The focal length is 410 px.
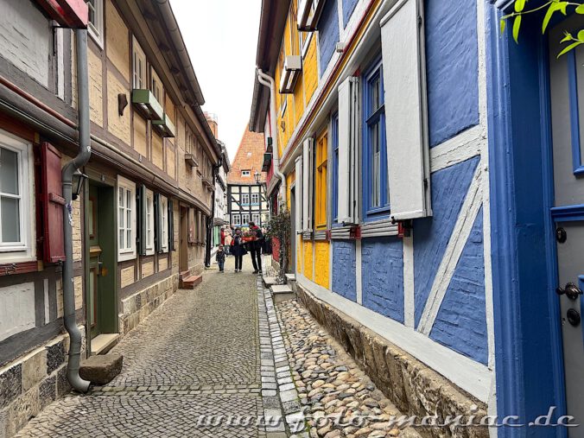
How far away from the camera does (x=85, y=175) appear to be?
13.2 feet

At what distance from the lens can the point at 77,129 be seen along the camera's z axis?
385 centimetres

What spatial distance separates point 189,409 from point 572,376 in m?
2.74

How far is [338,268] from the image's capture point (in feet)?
15.9

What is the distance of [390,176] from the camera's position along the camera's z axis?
115 inches

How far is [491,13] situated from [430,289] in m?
1.52

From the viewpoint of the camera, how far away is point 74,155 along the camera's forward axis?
13.1 feet

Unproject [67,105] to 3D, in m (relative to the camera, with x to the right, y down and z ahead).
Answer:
(-2.05, -1.03, 3.77)

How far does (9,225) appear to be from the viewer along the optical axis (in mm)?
3037

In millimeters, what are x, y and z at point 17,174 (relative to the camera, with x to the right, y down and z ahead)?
(-2067, -332, 3105)

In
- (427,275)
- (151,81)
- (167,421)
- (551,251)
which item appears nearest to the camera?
(551,251)

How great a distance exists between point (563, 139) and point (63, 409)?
153 inches

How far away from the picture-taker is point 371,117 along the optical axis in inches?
149

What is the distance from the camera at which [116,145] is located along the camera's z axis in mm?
5219

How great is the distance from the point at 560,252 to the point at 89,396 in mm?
3763

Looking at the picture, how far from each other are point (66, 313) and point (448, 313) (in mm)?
3192

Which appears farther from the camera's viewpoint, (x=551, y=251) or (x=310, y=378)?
(x=310, y=378)

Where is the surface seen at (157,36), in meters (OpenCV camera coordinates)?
(-2.30, -3.11, 7.04)

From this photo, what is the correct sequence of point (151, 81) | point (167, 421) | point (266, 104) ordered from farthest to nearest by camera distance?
point (266, 104) → point (151, 81) → point (167, 421)

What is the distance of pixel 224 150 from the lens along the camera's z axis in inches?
987

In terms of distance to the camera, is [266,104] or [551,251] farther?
[266,104]

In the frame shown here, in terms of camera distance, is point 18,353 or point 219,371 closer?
point 18,353

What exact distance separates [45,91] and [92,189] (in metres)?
1.92
